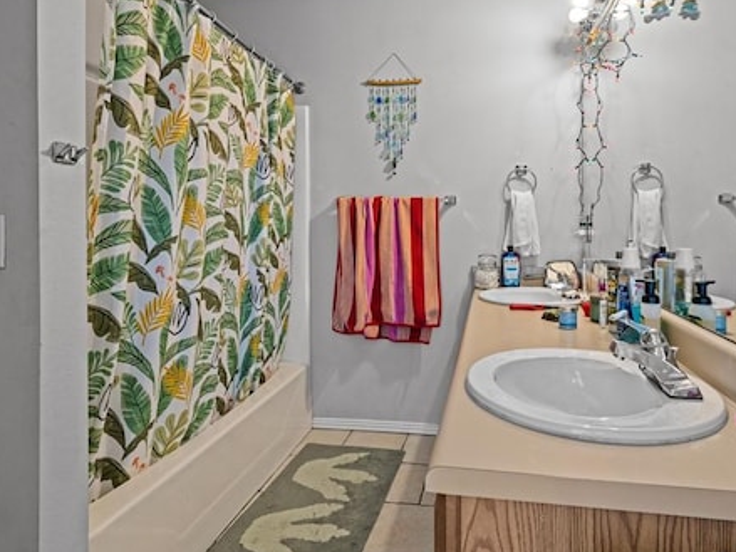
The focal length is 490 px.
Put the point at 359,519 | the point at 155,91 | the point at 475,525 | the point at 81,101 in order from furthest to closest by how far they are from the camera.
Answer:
the point at 359,519
the point at 155,91
the point at 81,101
the point at 475,525

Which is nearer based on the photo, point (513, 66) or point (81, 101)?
point (81, 101)

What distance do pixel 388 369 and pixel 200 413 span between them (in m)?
1.10

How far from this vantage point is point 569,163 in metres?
2.30

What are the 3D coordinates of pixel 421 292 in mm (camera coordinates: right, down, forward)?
(286, 83, 2523)

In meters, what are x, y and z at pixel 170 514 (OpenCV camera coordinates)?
(-0.59, 0.71, 1.59)

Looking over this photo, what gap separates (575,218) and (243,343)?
64.8 inches

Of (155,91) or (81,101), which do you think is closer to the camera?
(81,101)

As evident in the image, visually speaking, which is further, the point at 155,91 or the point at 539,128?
the point at 539,128

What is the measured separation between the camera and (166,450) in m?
1.71

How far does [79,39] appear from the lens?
1147 mm

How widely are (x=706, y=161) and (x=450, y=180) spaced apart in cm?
128

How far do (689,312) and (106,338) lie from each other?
1.56 m

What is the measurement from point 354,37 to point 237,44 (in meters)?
0.81

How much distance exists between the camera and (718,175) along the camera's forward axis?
4.25ft

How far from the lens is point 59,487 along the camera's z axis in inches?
44.9

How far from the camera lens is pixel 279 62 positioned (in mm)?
2730

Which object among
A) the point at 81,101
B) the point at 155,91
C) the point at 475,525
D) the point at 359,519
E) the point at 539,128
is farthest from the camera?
the point at 539,128

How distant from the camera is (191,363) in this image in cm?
178

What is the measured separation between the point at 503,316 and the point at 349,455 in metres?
1.18

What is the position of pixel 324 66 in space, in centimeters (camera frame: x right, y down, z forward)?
(-23, -114, 267)

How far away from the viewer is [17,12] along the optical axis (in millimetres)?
1058

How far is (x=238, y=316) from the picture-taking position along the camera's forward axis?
213 centimetres
